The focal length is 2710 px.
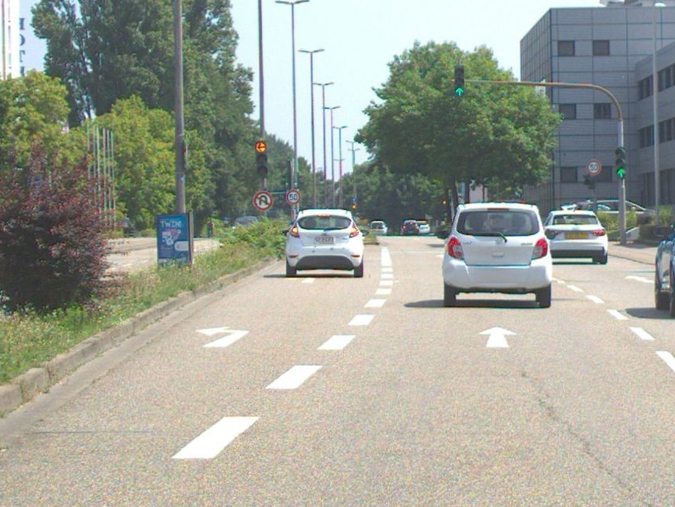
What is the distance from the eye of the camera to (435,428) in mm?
19136

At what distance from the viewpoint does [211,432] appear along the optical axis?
19.0 metres

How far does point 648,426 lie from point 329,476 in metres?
4.18

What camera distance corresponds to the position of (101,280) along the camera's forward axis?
28.6m

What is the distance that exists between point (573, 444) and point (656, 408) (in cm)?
333

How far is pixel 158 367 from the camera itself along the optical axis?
86.2 feet

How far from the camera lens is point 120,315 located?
95.1 ft

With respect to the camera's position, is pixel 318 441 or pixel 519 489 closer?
pixel 519 489

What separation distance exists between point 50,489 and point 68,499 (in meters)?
0.57

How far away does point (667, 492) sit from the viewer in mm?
14967

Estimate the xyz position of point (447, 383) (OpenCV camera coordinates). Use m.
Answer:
(0.98, 1.15, 24.08)

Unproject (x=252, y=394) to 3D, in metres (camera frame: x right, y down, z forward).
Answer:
(-0.71, 1.17, 22.79)

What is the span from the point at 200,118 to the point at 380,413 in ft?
83.3

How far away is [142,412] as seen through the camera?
20.7 metres

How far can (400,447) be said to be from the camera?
17.8m

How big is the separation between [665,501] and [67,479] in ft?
11.6

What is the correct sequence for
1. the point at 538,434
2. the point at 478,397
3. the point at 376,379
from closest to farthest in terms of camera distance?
the point at 538,434 → the point at 478,397 → the point at 376,379

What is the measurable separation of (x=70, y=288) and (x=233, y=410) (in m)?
8.14

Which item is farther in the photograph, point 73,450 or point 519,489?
point 73,450

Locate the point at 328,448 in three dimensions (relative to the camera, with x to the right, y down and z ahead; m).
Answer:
(-0.06, 1.26, 17.69)

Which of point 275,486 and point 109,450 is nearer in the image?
point 275,486

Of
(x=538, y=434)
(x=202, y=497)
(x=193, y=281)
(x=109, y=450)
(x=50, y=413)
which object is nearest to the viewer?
(x=202, y=497)

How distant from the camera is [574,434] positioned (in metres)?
18.8
